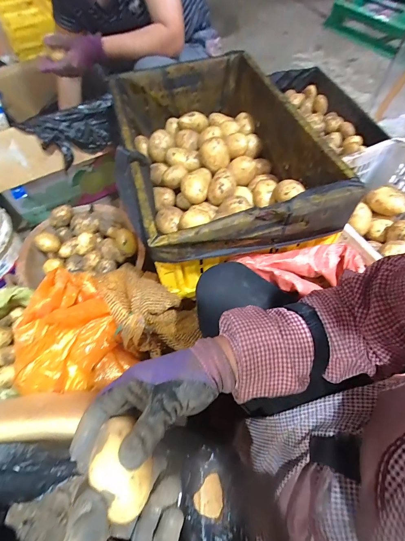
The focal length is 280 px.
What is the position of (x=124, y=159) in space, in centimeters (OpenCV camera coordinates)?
(-15.0, -21.5, 54.1)

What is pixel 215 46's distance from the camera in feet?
3.428

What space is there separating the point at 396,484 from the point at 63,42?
99.8cm

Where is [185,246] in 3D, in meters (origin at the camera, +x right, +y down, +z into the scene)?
(-0.028, -0.041, 0.478)

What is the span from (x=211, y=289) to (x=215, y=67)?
686 millimetres

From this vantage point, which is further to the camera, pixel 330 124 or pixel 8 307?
pixel 330 124

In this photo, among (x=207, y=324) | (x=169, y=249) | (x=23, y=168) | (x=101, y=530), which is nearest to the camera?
(x=101, y=530)

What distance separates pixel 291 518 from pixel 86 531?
0.284 m

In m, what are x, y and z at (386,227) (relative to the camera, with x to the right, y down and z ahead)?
(0.529, -0.125, 0.804)

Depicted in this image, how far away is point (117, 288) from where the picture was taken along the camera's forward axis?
58.8 centimetres

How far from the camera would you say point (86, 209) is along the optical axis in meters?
0.926

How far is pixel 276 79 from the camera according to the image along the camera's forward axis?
1.176 metres

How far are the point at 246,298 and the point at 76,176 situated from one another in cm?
85.0

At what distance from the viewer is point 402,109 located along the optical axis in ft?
3.330

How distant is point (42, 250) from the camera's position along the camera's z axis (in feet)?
2.754

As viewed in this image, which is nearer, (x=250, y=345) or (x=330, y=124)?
(x=250, y=345)

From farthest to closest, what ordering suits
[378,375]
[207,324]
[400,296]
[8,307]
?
1. [8,307]
2. [207,324]
3. [378,375]
4. [400,296]

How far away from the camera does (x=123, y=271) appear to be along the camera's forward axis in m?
0.631

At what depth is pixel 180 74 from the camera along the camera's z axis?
80.5cm

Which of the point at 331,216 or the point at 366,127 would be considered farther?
the point at 366,127

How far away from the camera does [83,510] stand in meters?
0.200

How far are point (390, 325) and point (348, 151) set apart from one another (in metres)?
0.875

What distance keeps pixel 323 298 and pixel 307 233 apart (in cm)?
24.7
